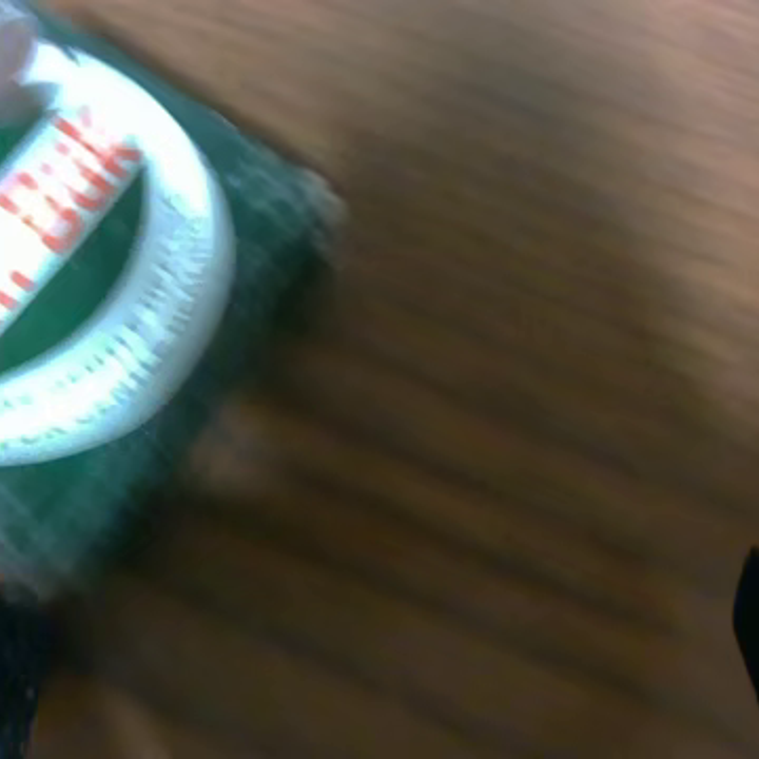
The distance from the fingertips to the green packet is 0.068 metres.
